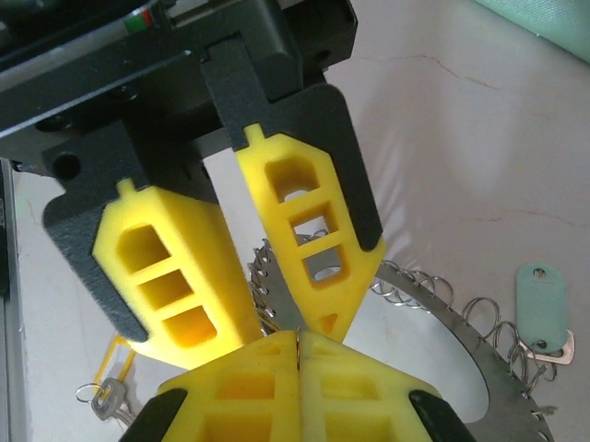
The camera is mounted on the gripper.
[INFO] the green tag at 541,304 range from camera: 19.7 centimeters.
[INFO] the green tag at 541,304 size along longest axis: 4.9 centimeters.
